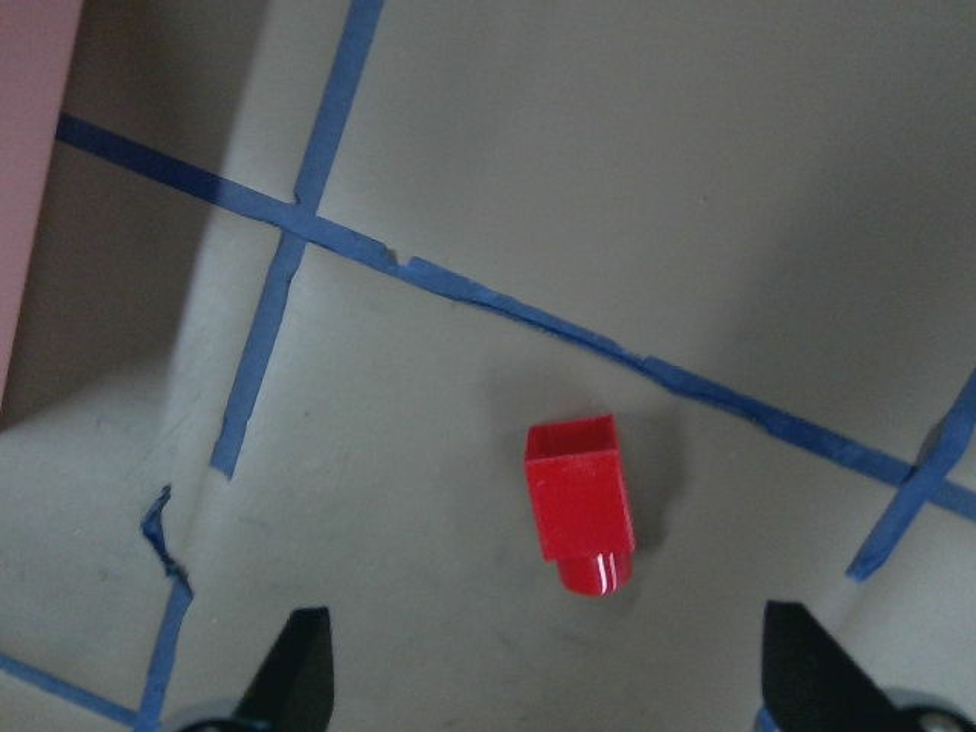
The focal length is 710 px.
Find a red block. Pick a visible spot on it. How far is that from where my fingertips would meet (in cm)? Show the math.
Where the fingertips would meet: pixel (543, 621), depth: about 16.0 cm
Red block: pixel (574, 471), depth: about 22.6 cm
Ahead = object depth - fingertip depth = 22.6 - 16.0 = 6.6 cm
Right of the fingertips: about 1.5 cm
Down from the fingertips: about -2.4 cm
Total distance = sqrt(ahead^2 + right^2 + down^2) = sqrt(6.6^2 + 1.5^2 + (-2.4)^2) = 7.2 cm
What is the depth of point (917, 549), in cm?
25.2
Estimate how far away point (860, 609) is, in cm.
26.1
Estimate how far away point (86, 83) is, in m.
0.243
